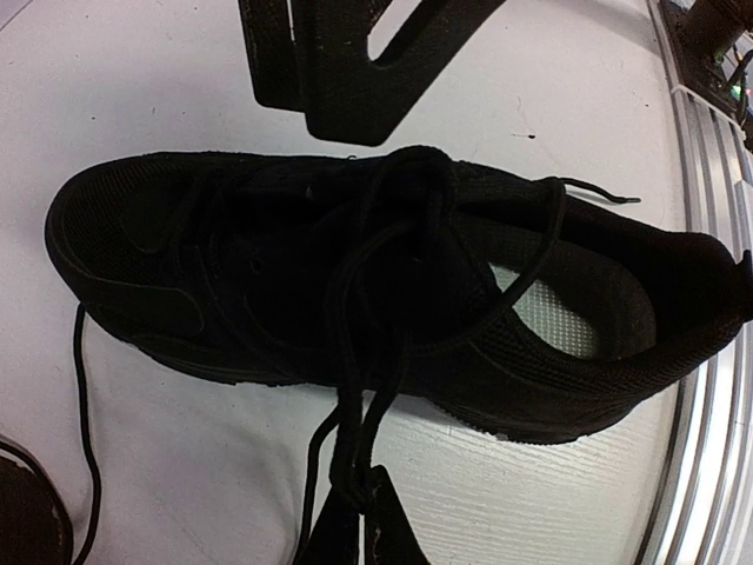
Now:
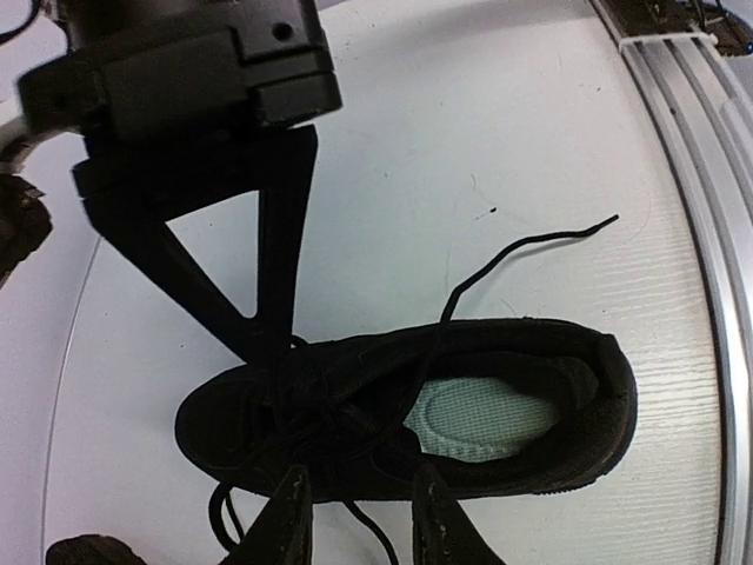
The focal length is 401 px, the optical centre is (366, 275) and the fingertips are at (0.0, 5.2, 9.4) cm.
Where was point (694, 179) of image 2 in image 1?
[705, 217]
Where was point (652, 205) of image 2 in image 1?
[665, 214]
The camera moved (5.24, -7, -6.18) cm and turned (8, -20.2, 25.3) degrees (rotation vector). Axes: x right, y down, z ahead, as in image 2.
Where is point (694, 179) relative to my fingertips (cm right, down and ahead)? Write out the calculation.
In image 1: (705, 217)
Lens distortion: too large to triangulate
Estimated depth ≈ 19.9 cm
Right of the camera ≈ 21.8 cm
Down from the camera ≈ -6.4 cm
Offset = (right, down, depth) − fingertips = (21.8, -6.4, 19.9) − (0.0, 5.2, 9.4) = (21.8, -11.6, 10.5) cm
Is that point where the fingertips would close? no
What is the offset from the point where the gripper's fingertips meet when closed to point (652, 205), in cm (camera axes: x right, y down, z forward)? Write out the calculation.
In image 1: (665, 214)
Lens distortion: too large to triangulate
Estimated depth ≈ 21.6 cm
Right of the camera ≈ 18.9 cm
Down from the camera ≈ -4.6 cm
Offset = (right, down, depth) − fingertips = (18.9, -4.6, 21.6) − (0.0, 5.2, 9.4) = (18.9, -9.8, 12.2) cm
Is that point where the fingertips would close? no
